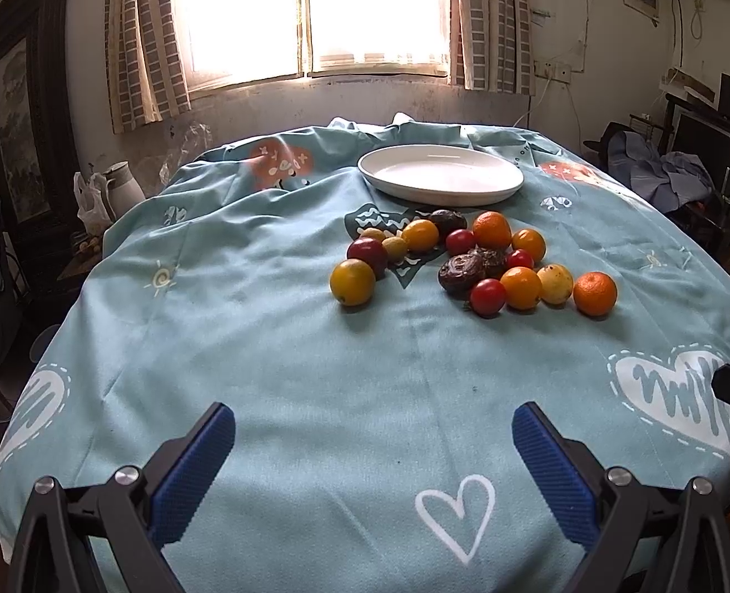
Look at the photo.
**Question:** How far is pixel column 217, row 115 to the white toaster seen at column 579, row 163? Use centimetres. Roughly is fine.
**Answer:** not visible

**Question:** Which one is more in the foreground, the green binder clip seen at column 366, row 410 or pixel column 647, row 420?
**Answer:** green binder clip not found

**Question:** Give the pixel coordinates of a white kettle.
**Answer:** column 120, row 190

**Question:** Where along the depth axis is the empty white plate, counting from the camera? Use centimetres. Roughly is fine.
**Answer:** approximately 53cm

